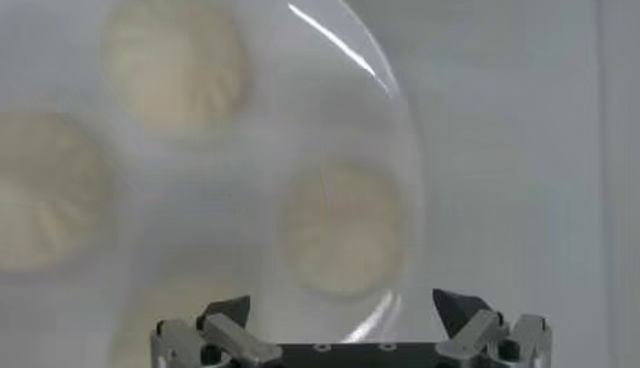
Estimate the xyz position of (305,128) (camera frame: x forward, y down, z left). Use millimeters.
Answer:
(301, -36, 9)

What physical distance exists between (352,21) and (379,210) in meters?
0.127

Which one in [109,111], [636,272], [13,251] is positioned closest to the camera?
[13,251]

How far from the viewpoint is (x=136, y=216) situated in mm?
261

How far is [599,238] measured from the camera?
15.98 inches

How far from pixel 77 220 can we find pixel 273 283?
119 millimetres

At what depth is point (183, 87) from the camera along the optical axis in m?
0.276

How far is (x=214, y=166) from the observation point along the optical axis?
0.280m

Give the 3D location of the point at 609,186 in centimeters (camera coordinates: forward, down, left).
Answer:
(41.3, 0.2, -26.7)

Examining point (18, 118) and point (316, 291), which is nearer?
point (18, 118)

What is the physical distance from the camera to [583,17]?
42.4cm

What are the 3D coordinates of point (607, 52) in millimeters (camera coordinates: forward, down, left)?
(426, -124, -273)

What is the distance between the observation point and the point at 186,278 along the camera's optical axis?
0.878 ft

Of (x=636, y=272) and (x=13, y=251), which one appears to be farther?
(x=636, y=272)

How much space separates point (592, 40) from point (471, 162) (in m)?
0.193

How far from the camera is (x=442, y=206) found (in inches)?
13.55

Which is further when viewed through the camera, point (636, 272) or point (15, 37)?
point (636, 272)

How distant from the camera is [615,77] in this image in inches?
16.80

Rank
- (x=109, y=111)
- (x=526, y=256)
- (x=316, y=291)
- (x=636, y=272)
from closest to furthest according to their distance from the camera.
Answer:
(x=109, y=111) → (x=316, y=291) → (x=526, y=256) → (x=636, y=272)

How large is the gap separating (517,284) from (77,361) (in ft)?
1.043

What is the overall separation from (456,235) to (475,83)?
0.125m

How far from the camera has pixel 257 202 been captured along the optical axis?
28.8 cm

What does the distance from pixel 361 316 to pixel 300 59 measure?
176mm
